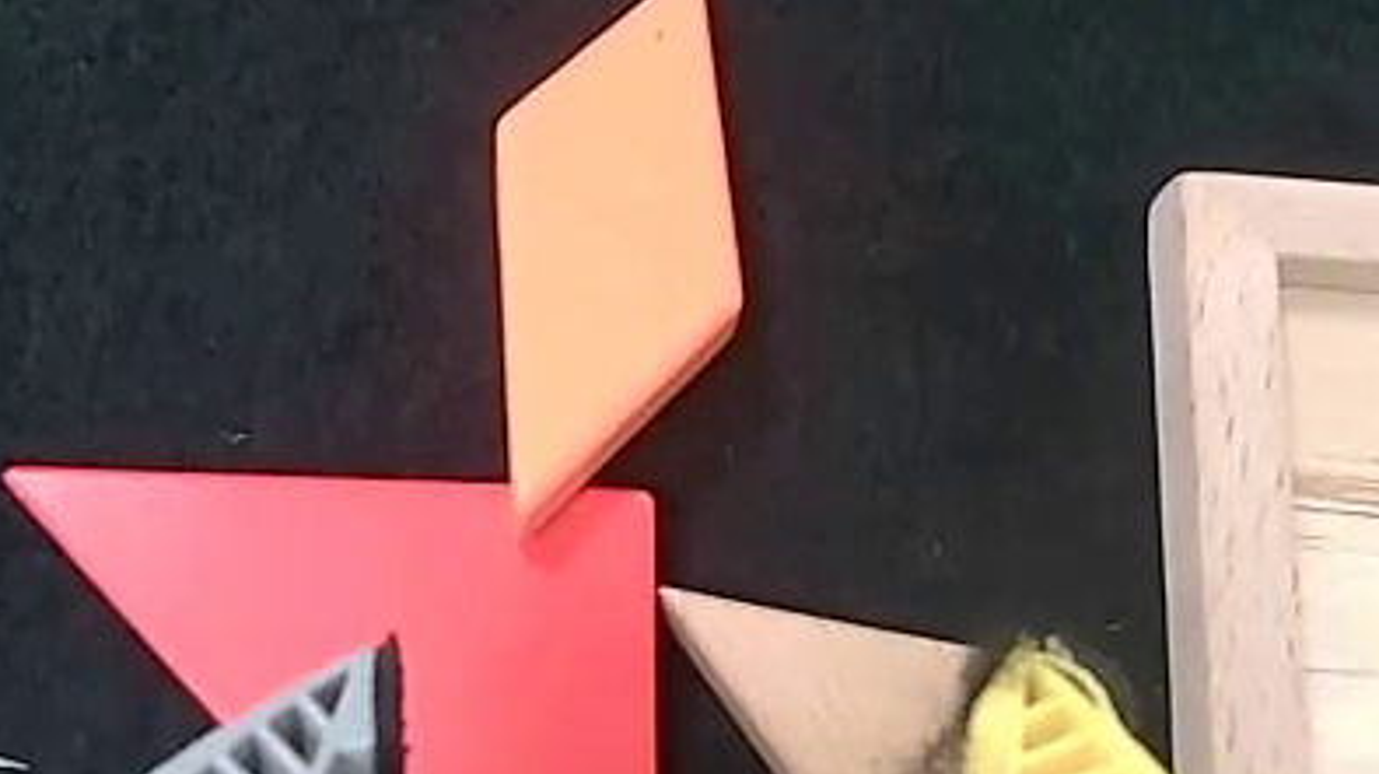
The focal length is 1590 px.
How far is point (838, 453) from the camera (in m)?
0.18
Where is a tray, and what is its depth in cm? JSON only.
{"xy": [1230, 513], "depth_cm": 16.9}
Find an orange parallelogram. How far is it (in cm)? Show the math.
Position in the image: (617, 232)
Endpoints: (500, 254), (737, 241)
Size in the image = sqrt((737 - 500)^2 + (254 - 241)^2) = 237 px
Physical size ≈ 2.6 cm
Distance = focal length * physical size / size in the image = 1590 * 2.6 / 237 = 17.4 cm
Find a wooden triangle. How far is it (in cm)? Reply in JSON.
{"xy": [845, 726], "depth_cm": 16.5}
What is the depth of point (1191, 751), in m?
0.17
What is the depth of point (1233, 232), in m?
0.18
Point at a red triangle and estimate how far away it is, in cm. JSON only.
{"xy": [463, 684], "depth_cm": 16.5}
